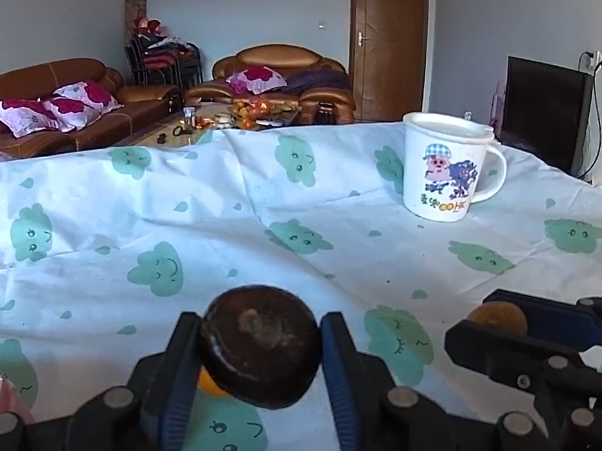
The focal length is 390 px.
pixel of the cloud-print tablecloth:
(x=157, y=235)
